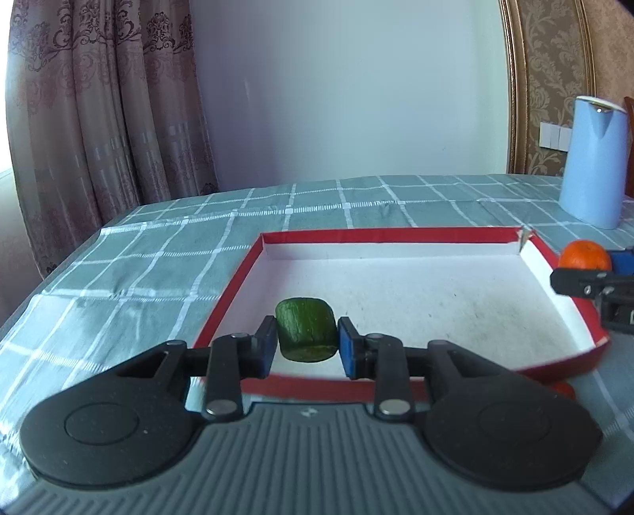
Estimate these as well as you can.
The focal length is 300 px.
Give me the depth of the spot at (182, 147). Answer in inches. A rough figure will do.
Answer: It's about 43 inches away.
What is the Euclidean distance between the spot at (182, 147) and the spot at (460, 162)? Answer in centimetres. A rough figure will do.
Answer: Roughly 111 centimetres.
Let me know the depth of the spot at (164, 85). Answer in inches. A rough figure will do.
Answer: It's about 36 inches away.
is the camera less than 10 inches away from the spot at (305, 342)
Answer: Yep.
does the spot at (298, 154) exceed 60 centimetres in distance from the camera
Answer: Yep.
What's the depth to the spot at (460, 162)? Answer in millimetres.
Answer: Its depth is about 986 millimetres.
